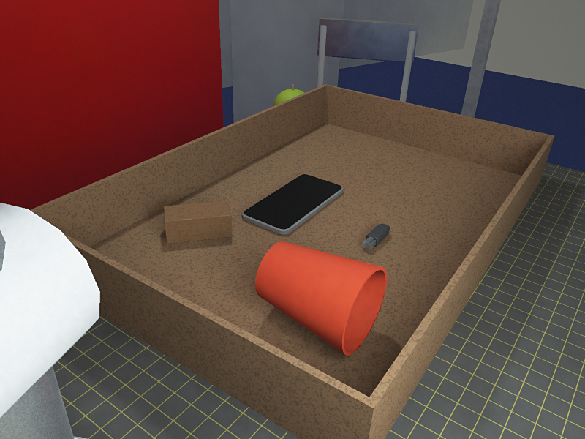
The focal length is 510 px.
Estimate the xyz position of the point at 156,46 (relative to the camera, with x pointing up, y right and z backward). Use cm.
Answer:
(35.6, -27.9, -104.8)

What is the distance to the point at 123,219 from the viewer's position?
2.056 feet

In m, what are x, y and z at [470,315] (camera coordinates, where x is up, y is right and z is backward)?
(-0.098, 0.182, -0.521)

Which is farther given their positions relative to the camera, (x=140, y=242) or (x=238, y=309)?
(x=140, y=242)

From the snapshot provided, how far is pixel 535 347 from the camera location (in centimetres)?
48.5

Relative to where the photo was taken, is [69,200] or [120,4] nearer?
[69,200]

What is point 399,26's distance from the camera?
2143 mm

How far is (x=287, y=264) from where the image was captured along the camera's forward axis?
462 millimetres

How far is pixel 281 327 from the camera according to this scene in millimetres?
492

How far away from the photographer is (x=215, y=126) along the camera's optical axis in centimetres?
127.4

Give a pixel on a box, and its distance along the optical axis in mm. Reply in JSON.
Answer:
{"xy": [197, 222], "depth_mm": 601}

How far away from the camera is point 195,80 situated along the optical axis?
1167mm

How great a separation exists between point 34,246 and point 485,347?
1.335 ft

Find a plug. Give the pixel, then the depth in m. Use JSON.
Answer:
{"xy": [376, 236], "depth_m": 0.613}

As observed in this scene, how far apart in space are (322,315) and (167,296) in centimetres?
12.9

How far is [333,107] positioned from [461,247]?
0.427m

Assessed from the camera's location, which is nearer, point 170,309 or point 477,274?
point 170,309

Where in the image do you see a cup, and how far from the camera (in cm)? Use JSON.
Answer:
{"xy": [323, 292], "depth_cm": 43.3}

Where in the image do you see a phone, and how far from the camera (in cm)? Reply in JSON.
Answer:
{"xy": [292, 204], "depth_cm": 68.3}

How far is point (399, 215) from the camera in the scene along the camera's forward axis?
2.244ft

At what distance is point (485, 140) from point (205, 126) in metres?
0.684
